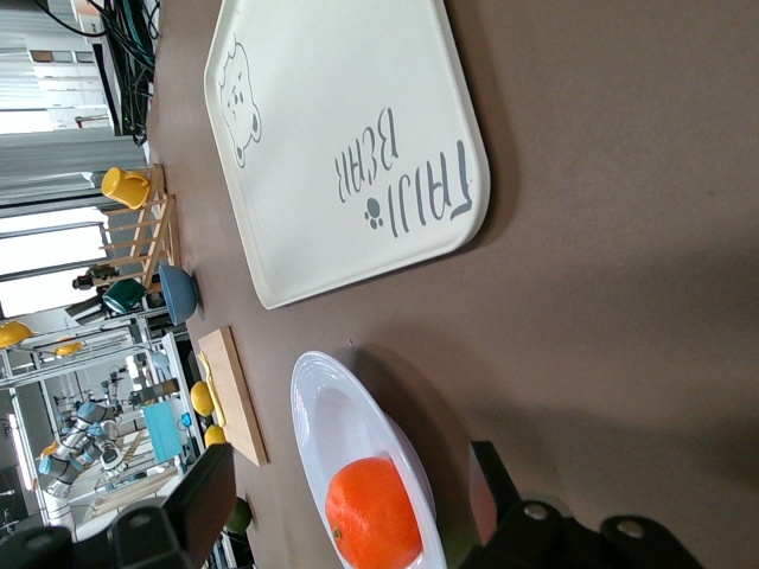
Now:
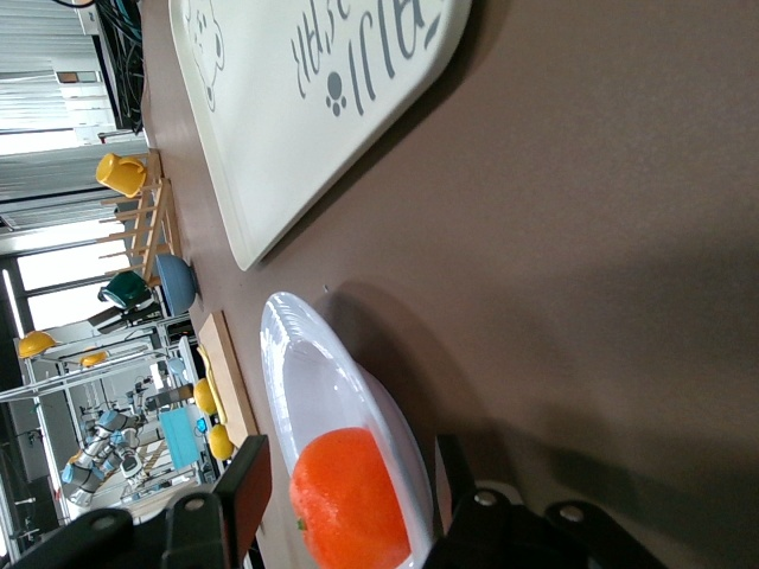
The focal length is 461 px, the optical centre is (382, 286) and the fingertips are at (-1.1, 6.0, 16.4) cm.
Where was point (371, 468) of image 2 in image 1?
[393, 490]
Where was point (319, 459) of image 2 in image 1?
[352, 483]
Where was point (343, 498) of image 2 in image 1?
[372, 514]
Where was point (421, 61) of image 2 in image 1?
[448, 227]
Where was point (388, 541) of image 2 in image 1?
[405, 545]
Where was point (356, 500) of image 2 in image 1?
[382, 516]
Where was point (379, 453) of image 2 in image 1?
[399, 482]
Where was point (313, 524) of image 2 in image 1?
[349, 534]
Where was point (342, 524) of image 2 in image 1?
[371, 534]
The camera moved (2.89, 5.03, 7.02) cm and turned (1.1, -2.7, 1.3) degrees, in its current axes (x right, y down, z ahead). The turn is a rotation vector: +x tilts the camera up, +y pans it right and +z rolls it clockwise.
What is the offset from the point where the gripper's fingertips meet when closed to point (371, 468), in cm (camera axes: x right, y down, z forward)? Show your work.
Same point in image 1: (393, 490)
Lens distortion: small
Corrected for the turn = (393, 490) rotated by (-1.1, 2.7, -1.3) degrees = (420, 501)
Parallax in x = 420 - 371 = 49 px
Pixels from centre = 420 - 382 = 38 px
Depth = (focal length × move right - pixels from centre × move ahead) / parallax = (461 × 2.89 - 38 × 7.02) / 49 = (1332.29 - 266.76) / 49 = 1065.53 / 49 = 21.7 cm
Right of the camera = (x - centre x) × depth / focal length = (371 - 382) × 21.7 / 461 = -0.5 cm
Down from the camera = (y - centre y) × depth / focal length = (468 - 286) × 21.7 / 461 = 8.6 cm
Offset = (right, down, depth) - fingertips = (-0.5, 8.6, 21.7) - (-1.1, 6.0, 16.4) = (0.6, 2.6, 5.3) cm
Is that point where the fingertips would close? no
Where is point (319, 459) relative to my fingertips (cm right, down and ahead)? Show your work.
Same point in image 1: (352, 483)
Lens distortion: small
Corrected for the turn = (352, 483) rotated by (-1.1, 2.7, -1.3) degrees = (378, 494)
Parallax in x = 378 - 319 = 59 px
Pixels from centre = 378 - 382 = -4 px
Depth = (focal length × move right - pixels from centre × move ahead) / parallax = (461 × 2.89 - (-4) × 7.02) / 59 = (1332.29 - (-28.08)) / 59 = 1360.37 / 59 = 23.1 cm
Right of the camera = (x - centre x) × depth / focal length = (319 - 382) × 23.1 / 461 = -3.2 cm
Down from the camera = (y - centre y) × depth / focal length = (459 - 286) × 23.1 / 461 = 8.7 cm
Offset = (right, down, depth) - fingertips = (-3.2, 8.7, 23.1) - (-1.1, 6.0, 16.4) = (-2.1, 2.7, 6.7) cm
Is that point where the fingertips would close? no
